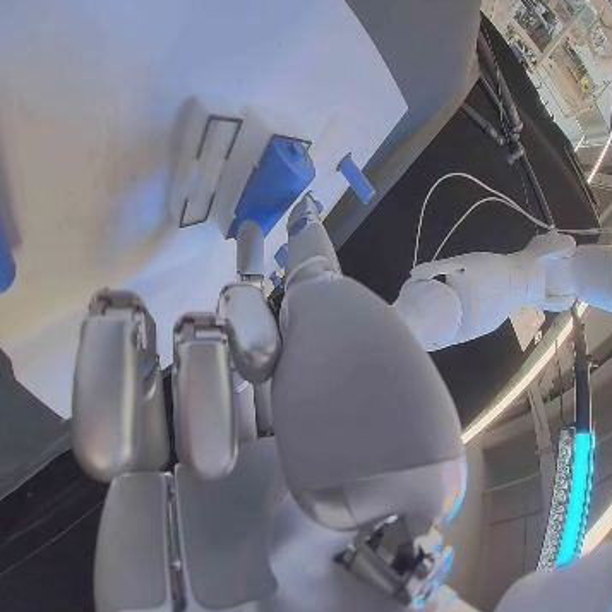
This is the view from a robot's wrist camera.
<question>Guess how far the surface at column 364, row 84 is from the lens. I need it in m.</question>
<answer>0.146</answer>
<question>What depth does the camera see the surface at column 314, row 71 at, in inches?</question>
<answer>4.1</answer>
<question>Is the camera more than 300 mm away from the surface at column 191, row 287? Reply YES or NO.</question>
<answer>NO</answer>
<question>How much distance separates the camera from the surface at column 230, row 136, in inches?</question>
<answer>3.5</answer>
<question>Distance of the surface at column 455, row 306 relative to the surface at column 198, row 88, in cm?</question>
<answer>33.3</answer>
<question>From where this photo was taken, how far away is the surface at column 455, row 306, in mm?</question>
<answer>281</answer>
